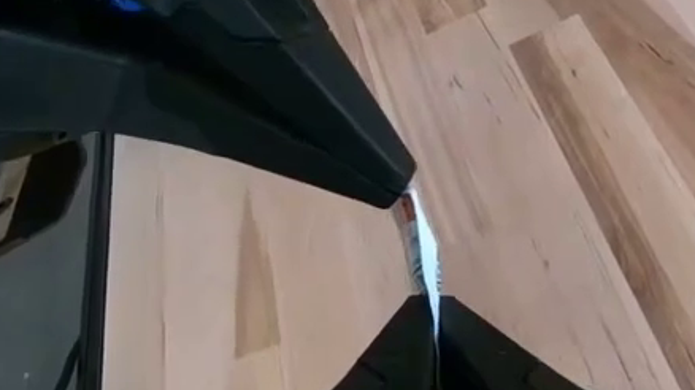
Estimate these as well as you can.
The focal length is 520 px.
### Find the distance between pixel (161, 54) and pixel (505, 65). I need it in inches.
10.0 in

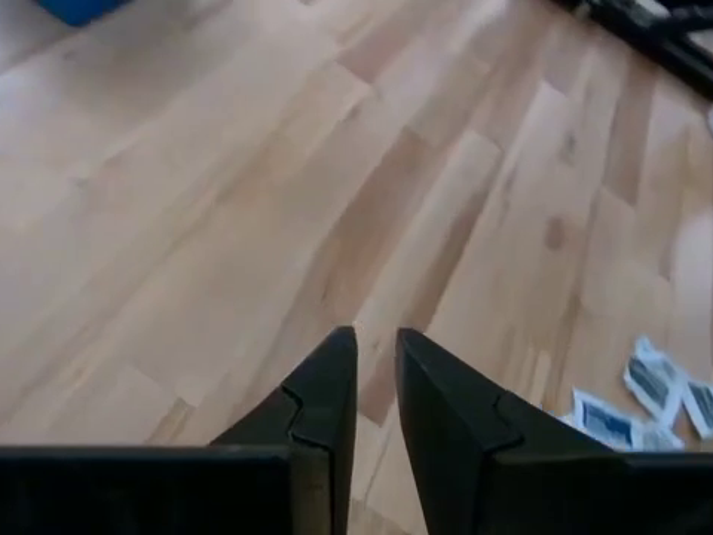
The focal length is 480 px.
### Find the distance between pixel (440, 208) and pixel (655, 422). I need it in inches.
8.3 in

